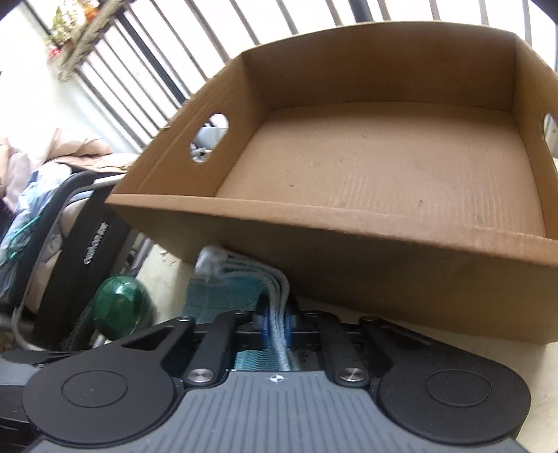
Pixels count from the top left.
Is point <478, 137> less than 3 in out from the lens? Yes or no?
no
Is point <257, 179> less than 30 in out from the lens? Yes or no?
yes
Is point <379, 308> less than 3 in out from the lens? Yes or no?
no
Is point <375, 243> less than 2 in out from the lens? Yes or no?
no
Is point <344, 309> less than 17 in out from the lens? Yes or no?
yes
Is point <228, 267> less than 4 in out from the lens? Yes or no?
no
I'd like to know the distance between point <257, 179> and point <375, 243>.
9.2 in
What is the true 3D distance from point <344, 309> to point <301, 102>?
11.8 in
